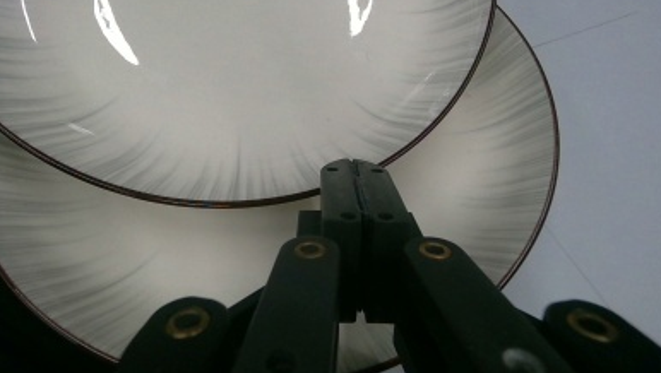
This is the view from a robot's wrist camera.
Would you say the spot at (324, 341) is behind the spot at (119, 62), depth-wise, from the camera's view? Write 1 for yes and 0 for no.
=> 0
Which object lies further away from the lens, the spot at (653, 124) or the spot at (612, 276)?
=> the spot at (653, 124)
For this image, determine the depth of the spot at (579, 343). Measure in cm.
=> 5.5 cm
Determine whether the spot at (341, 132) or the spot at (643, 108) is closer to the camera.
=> the spot at (341, 132)
